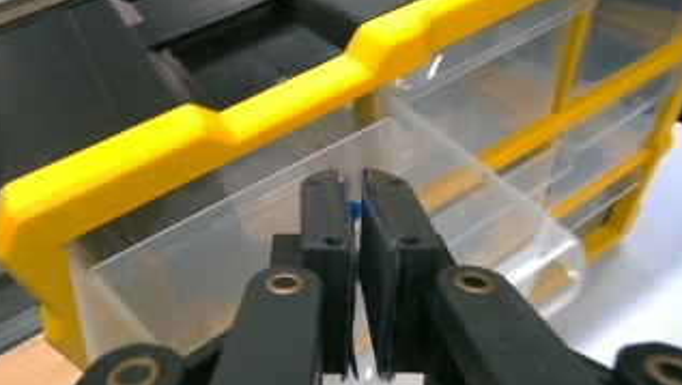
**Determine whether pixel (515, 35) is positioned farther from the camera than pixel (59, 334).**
yep

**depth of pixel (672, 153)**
52.2 centimeters

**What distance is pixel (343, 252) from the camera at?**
8.0 centimeters

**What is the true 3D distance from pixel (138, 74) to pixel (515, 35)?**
15.0 centimeters

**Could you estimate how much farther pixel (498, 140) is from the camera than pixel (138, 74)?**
9.2 centimeters

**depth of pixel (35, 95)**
16.3 centimeters

